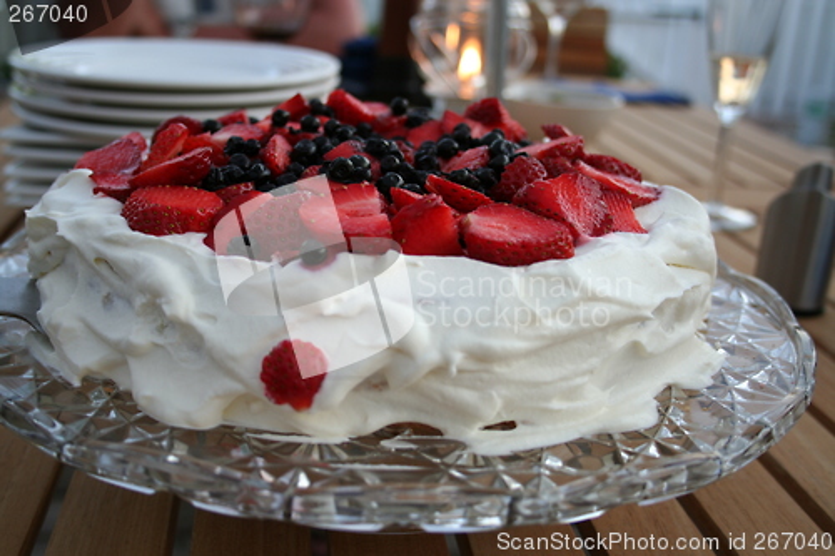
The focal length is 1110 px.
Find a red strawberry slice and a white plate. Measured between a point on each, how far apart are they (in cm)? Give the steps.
Red strawberry slice: pixel (515, 236), depth ≈ 41.2 cm
White plate: pixel (179, 62), depth ≈ 68.3 cm
Offset in the image plane ≈ 21.7 cm
Depth offset = 68.3 − 41.2 = 27.1 cm
Total distance = √(offset in the image plane² + depth offset²) = √(21.7² + 27.1²) = 34.7 cm
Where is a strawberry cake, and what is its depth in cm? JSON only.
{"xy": [373, 276], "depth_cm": 40.0}
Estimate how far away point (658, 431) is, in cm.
39.8
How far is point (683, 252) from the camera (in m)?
0.435
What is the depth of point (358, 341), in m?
0.386
